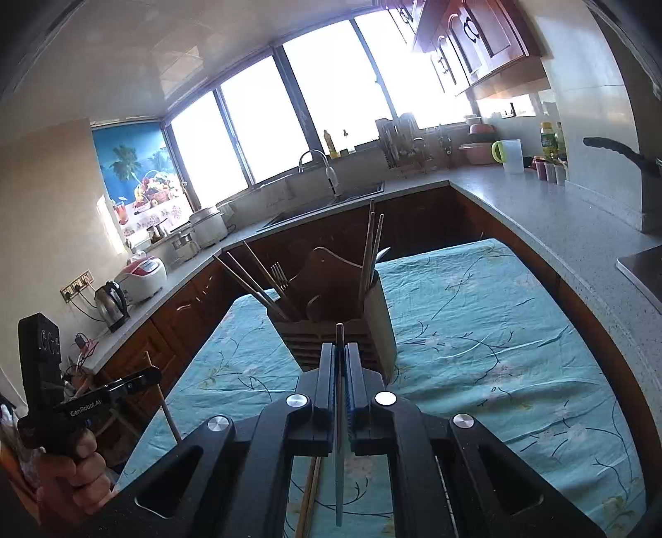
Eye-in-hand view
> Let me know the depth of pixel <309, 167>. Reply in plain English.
171.0 centimeters or so.
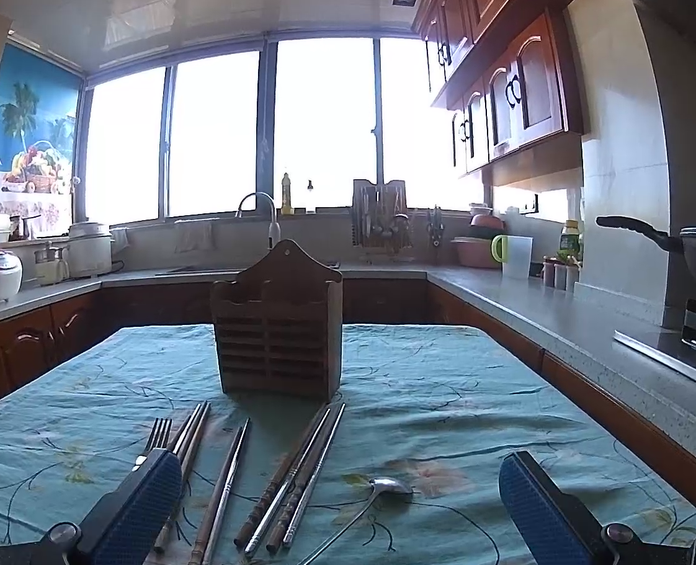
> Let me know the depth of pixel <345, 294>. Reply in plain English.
148.5 centimeters or so.
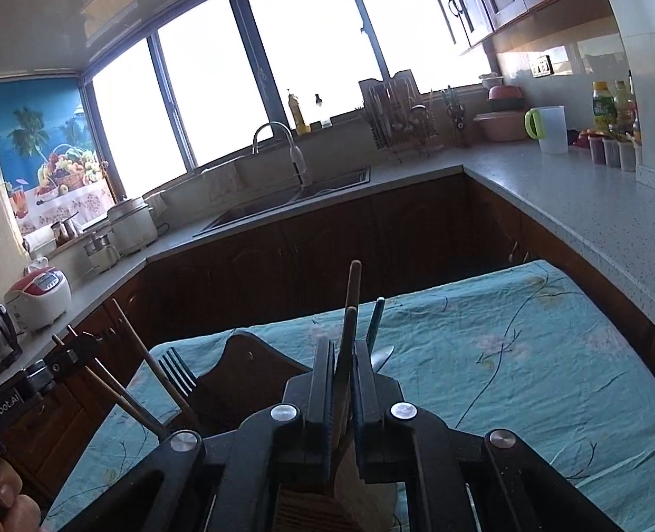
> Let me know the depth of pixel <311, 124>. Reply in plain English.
160.6 centimeters or so.
